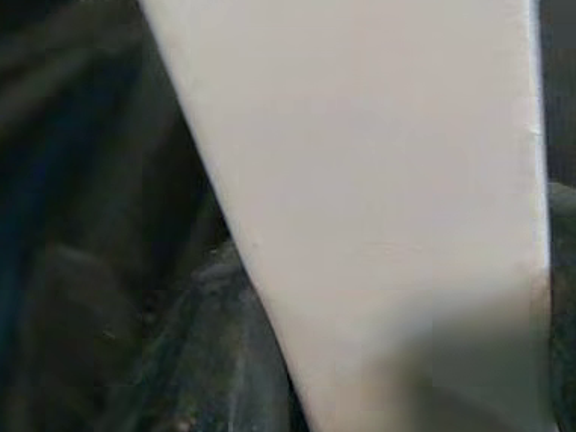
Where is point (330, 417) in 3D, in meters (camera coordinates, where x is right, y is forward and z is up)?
(0.006, 0.081, -0.026)

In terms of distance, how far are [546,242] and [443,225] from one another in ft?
0.041

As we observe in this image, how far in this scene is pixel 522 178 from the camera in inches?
2.49

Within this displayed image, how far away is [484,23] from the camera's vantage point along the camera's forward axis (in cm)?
5.8

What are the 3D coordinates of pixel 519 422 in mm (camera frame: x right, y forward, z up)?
(29, 78, -26)

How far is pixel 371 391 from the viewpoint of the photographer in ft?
0.257

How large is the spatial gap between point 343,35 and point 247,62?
0.010m

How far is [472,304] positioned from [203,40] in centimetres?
4.2

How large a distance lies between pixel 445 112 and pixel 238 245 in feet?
0.090

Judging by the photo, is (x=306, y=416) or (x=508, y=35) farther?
(x=306, y=416)

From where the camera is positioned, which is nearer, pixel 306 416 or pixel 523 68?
pixel 523 68

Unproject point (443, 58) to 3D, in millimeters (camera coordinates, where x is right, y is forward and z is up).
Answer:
(16, 59, 16)

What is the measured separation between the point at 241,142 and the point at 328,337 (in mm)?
26

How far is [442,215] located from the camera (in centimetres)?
6.5

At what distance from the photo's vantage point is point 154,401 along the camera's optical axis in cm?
6.5

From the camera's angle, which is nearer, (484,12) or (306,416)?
(484,12)

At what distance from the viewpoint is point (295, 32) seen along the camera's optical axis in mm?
60

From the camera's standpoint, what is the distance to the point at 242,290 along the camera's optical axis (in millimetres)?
73

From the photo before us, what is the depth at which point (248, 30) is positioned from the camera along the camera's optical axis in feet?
0.198

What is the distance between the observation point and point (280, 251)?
0.230ft
